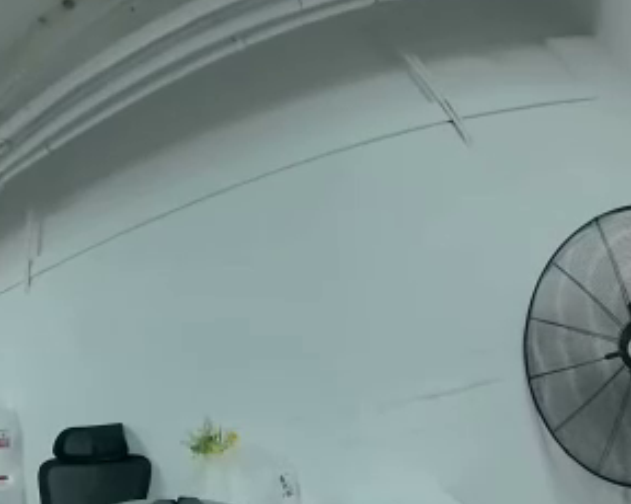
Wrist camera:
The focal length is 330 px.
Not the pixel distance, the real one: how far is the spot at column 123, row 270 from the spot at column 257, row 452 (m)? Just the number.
1.10

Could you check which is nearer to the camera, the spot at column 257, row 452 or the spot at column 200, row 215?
spot at column 257, row 452

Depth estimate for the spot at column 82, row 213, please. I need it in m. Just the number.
1.72

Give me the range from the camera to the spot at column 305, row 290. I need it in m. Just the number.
1.32

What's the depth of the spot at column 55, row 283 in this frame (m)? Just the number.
1.51

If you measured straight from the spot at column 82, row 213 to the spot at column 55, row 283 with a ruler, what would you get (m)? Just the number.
0.48

